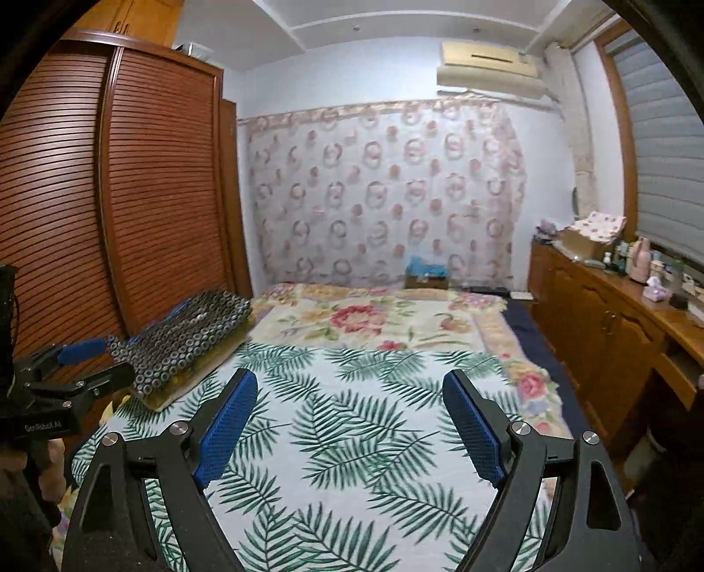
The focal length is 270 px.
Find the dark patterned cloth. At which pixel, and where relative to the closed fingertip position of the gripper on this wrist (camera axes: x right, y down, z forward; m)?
(193, 334), offset (-0.306, 0.030, 0.336)

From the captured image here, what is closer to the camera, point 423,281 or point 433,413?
point 433,413

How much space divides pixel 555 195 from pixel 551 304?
2.978 feet

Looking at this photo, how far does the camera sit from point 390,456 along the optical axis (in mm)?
305

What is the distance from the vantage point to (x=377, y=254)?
2.17 metres

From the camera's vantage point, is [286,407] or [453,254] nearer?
[286,407]

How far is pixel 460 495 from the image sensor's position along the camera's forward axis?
9.28 inches

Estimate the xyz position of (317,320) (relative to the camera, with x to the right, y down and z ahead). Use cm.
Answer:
(-15.4, 9.6, 126.1)

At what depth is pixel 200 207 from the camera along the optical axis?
1160 mm

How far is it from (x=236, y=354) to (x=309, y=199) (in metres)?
1.85

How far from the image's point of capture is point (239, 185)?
2.04 m

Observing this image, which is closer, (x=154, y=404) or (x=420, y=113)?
(x=154, y=404)

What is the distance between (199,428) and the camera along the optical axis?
0.08 m

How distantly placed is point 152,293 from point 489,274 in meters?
2.21

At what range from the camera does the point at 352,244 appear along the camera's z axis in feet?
7.16

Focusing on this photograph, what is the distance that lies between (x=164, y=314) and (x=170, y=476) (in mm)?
1232

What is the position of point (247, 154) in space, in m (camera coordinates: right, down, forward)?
(-0.932, -1.311, 2.077)

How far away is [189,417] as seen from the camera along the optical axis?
0.36 m
